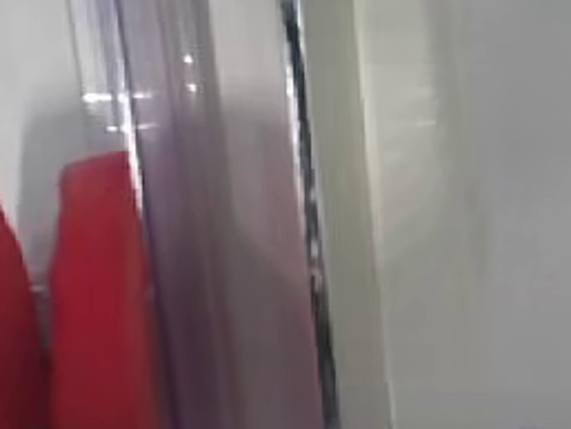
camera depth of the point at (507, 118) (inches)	6.8
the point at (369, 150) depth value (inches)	6.8
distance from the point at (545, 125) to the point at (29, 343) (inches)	3.4
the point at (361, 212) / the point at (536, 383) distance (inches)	1.6
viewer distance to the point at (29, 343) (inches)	6.4
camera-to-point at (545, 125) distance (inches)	6.8
